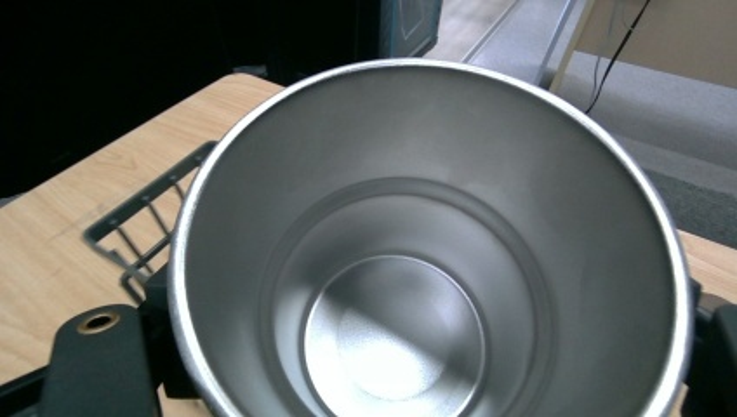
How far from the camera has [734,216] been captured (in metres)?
1.180

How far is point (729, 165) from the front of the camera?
4.402 ft

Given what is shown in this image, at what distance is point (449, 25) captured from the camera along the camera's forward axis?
2.075 metres

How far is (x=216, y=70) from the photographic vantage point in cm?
121.6

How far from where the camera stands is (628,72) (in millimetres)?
1785

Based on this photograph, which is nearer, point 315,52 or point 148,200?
point 148,200

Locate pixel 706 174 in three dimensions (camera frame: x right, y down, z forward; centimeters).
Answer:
(118.2, -11.7, 130.9)

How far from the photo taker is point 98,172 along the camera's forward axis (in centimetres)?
36.3

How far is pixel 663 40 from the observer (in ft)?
3.507

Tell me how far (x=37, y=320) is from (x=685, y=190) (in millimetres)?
1640

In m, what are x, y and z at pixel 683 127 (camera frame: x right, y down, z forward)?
(1.258, -0.320, 1.492)

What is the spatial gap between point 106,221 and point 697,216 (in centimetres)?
153.1

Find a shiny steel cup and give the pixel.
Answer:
(418,261)

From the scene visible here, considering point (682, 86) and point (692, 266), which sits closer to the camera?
point (692, 266)

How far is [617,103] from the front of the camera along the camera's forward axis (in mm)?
1599

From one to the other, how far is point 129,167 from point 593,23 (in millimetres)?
1285

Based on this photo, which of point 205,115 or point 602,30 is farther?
point 602,30

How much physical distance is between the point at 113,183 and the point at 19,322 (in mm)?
138
